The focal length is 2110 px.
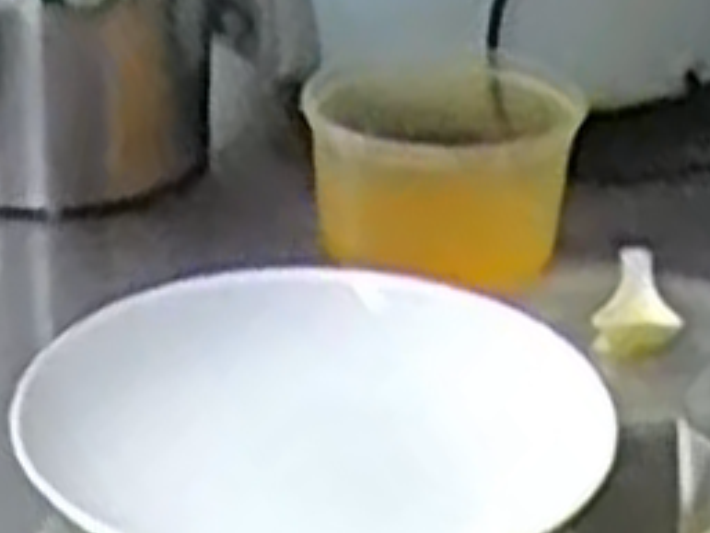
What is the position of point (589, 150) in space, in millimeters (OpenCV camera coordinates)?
(125, -62, 1161)

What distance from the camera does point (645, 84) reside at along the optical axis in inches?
50.70

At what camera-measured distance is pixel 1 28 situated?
1.188 m

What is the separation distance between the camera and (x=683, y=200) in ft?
3.898

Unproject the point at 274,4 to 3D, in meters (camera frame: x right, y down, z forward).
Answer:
(-0.049, -0.159, 1.291)

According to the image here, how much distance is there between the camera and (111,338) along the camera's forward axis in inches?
38.18

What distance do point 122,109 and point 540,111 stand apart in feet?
0.768

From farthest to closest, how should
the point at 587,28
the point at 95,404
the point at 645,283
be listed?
the point at 587,28 > the point at 645,283 > the point at 95,404

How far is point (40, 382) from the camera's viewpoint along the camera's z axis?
3.082 feet

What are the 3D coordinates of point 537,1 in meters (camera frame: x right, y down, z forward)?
(0.101, -0.148, 1.211)

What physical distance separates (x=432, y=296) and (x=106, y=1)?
0.268 meters

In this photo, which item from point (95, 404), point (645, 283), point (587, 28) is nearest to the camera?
point (95, 404)

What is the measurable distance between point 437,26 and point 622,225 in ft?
0.508

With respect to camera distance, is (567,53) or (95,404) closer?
(95,404)

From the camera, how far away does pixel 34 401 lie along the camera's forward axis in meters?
0.920

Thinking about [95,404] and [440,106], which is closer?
[95,404]

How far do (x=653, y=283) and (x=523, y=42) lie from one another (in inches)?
7.85

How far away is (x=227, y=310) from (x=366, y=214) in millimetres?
188

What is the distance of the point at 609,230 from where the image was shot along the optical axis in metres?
1.156

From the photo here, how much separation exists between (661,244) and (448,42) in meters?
0.165

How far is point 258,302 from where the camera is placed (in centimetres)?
99.2

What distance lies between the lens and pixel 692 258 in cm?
117.5

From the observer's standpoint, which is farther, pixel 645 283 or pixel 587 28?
pixel 587 28
